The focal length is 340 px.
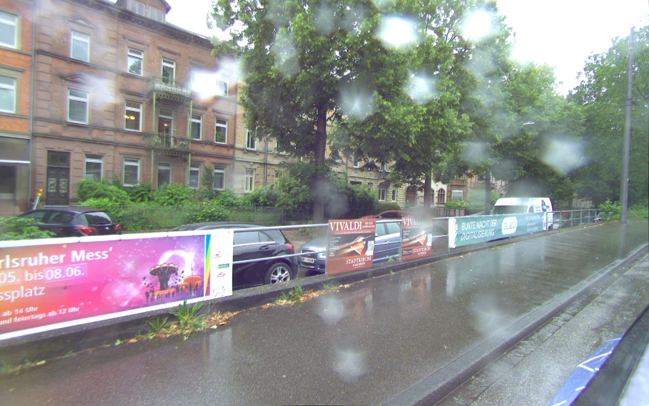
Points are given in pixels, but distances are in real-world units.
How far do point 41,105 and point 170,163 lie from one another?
773 centimetres

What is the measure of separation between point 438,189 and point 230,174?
109ft

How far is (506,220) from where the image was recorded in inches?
404

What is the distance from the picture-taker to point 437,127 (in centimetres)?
1332

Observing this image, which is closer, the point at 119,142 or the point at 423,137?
the point at 423,137

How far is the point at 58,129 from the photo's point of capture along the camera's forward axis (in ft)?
64.8

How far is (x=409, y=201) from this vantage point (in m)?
45.4

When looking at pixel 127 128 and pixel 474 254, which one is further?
pixel 127 128

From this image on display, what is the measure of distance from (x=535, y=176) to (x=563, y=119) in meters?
7.25

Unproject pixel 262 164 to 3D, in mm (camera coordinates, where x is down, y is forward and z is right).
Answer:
(-2864, 29318, -5085)

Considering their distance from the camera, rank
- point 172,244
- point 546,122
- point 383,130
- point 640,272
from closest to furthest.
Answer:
point 172,244
point 640,272
point 383,130
point 546,122

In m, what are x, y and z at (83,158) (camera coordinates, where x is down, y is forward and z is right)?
(-2.41, 20.63, -14.55)

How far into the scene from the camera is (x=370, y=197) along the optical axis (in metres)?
28.3

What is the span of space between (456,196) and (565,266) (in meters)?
48.8

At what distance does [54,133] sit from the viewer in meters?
19.6

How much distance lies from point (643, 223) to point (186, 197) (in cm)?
2891

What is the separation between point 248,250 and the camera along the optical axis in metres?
6.28

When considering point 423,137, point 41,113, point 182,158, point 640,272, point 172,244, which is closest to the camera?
point 172,244

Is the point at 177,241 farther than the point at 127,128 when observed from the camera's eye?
No

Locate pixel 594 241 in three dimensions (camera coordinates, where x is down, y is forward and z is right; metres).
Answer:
(1.34, 11.08, 9.06)

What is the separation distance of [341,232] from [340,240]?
125mm

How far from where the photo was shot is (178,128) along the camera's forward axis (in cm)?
2443

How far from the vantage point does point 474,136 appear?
20993 millimetres
